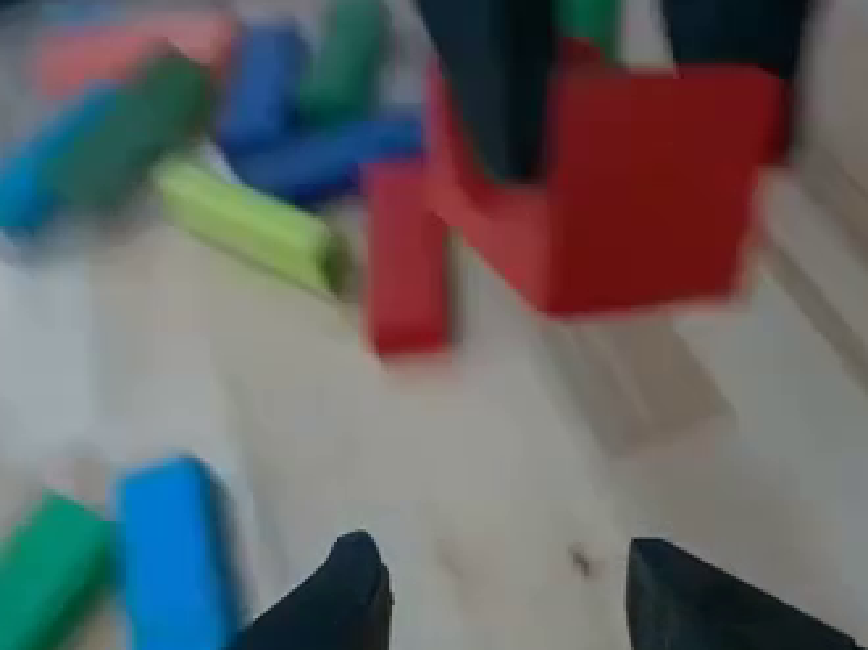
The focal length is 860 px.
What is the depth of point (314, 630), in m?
0.078
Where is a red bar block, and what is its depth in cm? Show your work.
Location: (622, 238)
Edges: (604, 67), (604, 309)
Size in the image = 309 − 67 = 242 px
Real size ≈ 2.9 cm
Depth = focal length × real size / size in the image = 860 × 2.9 / 242 = 10.3 cm
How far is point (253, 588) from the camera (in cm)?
22.7
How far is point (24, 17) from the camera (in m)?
0.430
